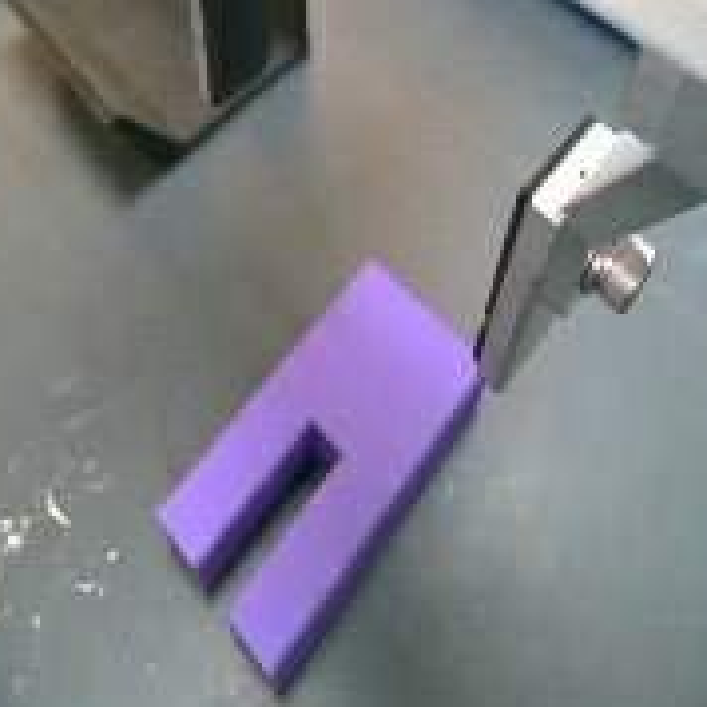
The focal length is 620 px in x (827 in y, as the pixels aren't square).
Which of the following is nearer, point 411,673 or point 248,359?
point 411,673

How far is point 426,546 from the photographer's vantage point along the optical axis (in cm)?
20.5

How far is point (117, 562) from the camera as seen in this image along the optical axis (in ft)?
0.662

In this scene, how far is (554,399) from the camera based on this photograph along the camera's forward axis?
0.745 ft

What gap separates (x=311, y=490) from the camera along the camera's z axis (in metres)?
0.211

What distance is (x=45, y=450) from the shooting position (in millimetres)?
218

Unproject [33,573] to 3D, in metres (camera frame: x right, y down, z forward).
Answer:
(-0.105, 0.055, 0.200)

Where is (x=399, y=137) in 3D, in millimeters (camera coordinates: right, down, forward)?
(20, -74, 281)

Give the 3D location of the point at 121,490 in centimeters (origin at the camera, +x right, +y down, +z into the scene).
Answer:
(-8.0, 3.6, 21.2)

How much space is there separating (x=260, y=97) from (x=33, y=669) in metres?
0.203

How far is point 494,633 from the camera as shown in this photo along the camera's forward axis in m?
0.194

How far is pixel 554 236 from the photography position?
0.108m

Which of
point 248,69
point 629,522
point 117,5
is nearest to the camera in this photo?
point 248,69

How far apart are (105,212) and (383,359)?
13.8 centimetres

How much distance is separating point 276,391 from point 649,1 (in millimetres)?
156

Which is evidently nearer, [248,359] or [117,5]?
[248,359]

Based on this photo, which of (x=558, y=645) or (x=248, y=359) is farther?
(x=248, y=359)

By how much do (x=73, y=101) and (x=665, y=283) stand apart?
273 millimetres

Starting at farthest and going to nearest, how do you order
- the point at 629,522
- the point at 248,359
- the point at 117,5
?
the point at 117,5, the point at 248,359, the point at 629,522

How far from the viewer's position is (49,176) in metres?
0.272

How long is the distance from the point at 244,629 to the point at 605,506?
0.121m

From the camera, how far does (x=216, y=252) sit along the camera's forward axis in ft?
0.835

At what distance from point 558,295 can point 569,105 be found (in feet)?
0.652
